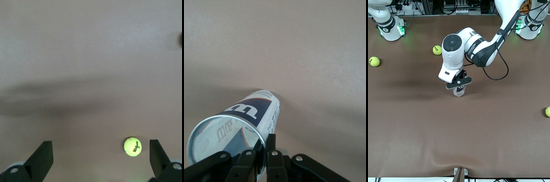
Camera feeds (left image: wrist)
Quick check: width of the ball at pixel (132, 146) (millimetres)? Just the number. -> 68
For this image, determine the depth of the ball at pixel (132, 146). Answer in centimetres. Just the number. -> 61.8
